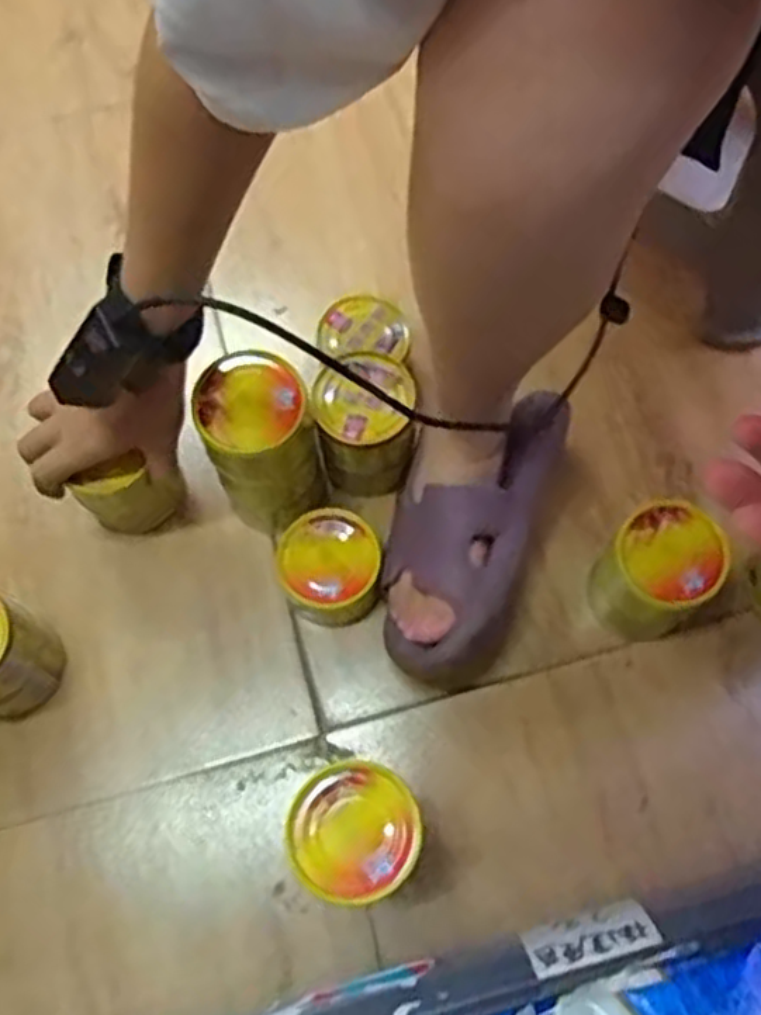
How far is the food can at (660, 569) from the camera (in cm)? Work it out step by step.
Endpoints: (604, 624), (712, 517)
Actual size ≈ 10.4 cm
Apparent size = √((712 − 604)² + (624 − 517)²) = 152 px
Focal length ≈ 910 px
Distance = focal length × actual size / apparent size = 910 × 10.4 / 152 = 62.3 cm
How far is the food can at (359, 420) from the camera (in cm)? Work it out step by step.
Endpoints: (363, 352), (363, 498)
Actual size ≈ 10.5 cm
Apparent size = 498 − 352 = 146 px
Distance = focal length × actual size / apparent size = 910 × 10.5 / 146 = 65.4 cm
